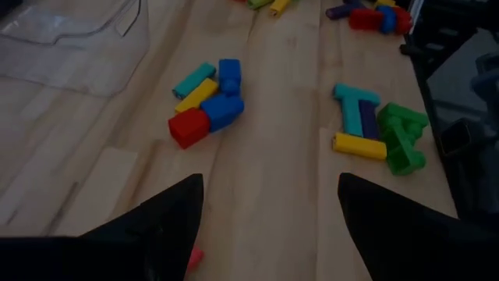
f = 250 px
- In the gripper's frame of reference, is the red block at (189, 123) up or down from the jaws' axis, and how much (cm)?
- 3.0 centimeters down
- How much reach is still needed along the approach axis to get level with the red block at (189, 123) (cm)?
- 20.9 centimeters
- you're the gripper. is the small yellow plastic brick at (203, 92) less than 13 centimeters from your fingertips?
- No
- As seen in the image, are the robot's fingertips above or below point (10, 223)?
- Above
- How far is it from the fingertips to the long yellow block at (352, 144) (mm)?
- 283 millimeters
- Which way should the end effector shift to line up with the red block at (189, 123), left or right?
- Left
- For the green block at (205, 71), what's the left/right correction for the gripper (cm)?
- 8.2 centimeters left
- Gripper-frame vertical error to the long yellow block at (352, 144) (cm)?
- 7.0 centimeters down
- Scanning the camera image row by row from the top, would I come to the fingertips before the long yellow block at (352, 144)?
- No
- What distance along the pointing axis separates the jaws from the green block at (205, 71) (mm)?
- 307 millimeters
